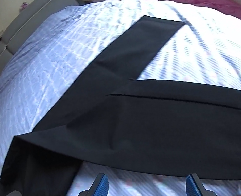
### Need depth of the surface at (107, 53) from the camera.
Around 49.1 cm.

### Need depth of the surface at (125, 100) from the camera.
Around 34.6 cm.

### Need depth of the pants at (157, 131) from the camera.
Around 27.6 cm.

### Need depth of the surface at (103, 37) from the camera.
Around 59.4 cm.

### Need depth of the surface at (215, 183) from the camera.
Around 19.8 cm.

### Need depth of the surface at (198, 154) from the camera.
Around 22.8 cm.

